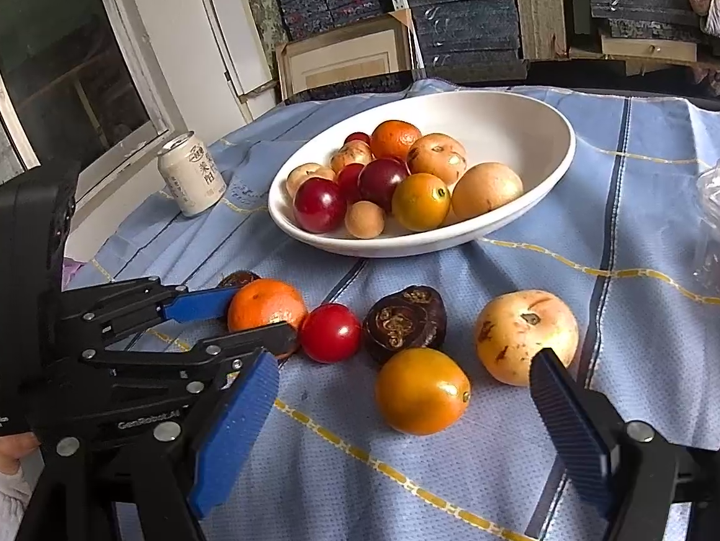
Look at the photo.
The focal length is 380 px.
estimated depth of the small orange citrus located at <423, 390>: 143 mm
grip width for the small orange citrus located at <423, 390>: 38 mm
